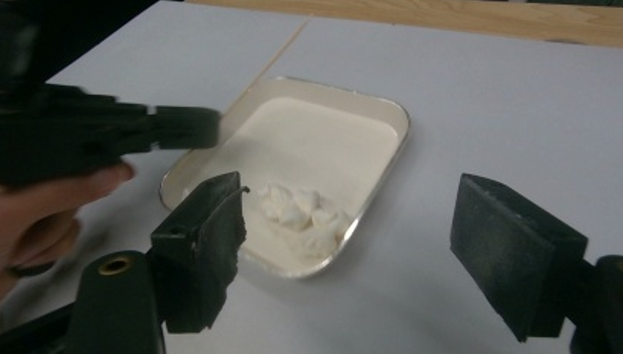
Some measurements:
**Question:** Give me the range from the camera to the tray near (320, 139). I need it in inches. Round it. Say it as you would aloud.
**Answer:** Ten inches

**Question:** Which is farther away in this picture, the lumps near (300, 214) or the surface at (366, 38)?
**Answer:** The surface at (366, 38)

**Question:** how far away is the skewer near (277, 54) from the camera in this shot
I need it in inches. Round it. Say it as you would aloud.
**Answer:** Fourteen inches

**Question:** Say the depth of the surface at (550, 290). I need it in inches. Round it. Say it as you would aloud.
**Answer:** Three inches

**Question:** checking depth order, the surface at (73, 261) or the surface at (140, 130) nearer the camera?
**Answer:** The surface at (140, 130)

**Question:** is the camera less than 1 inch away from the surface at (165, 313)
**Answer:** Nope

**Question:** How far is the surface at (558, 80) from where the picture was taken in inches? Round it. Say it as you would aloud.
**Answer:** Ten inches

